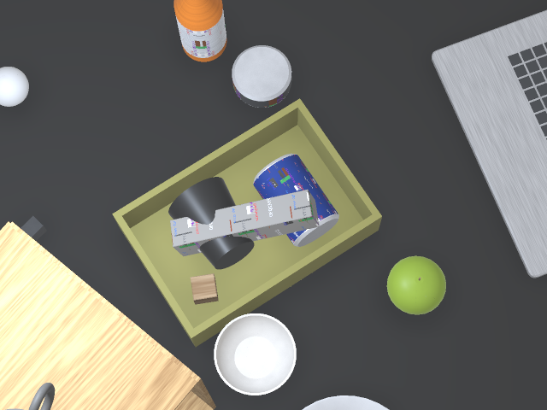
Input: Please give distance of the cup at [203, 213] from the ball at [13, 86]. [meters] Tell me briefly.
Output: Close to 0.34 m.
Input: What's the camera's distance to the spot at pixel [54, 320]? [meters] Answer in a sentence.
Output: It's about 1.37 m away.
Input: What's the depth to the ball at [13, 86]? [meters] Tell me briefly.
Output: Roughly 1.70 m.
Input: Checking: how far is the bowl at [255, 354] from my camera right now? [meters] Answer in a sentence.
Output: I'd estimate 1.65 m.
